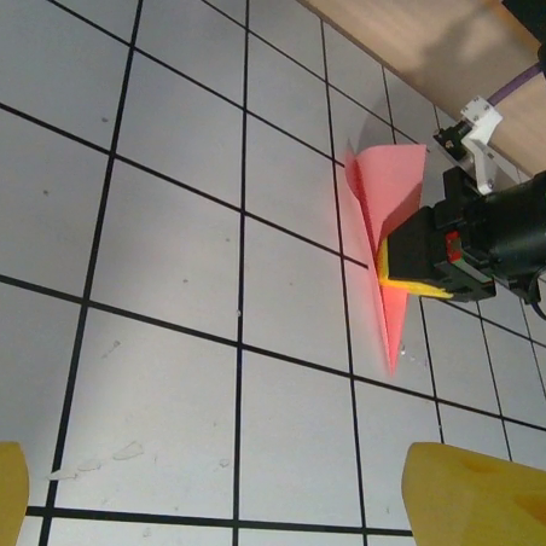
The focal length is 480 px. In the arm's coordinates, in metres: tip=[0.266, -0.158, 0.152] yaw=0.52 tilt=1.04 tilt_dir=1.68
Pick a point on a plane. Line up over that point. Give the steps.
Plane: at (381, 199)
Spot straight below the gripper: (18, 495)
Gap right in the picture: about 0.242 m
Gap up in the picture: about 0.232 m
Picture right, in the arm's axes = (cos(yaw), sin(yaw)) = (cos(0.52), sin(0.52)) = (0.868, 0.497)
Picture up, in the arm's axes = (-sin(yaw), cos(yaw)) = (-0.497, 0.868)
Move = gap right * picture right + gap up * picture up = 0.242 * (0.868, 0.497) + 0.232 * (-0.497, 0.868) = (0.095, 0.322) m
New position = tip + move = (0.266, -0.158) + (0.095, 0.322) = (0.361, 0.164) m
Distance to move = sqrt(0.095^2 + 0.322^2) = 0.336 m
Already lined up (within 0.02 m)? 0.336 >= 0.02, so no
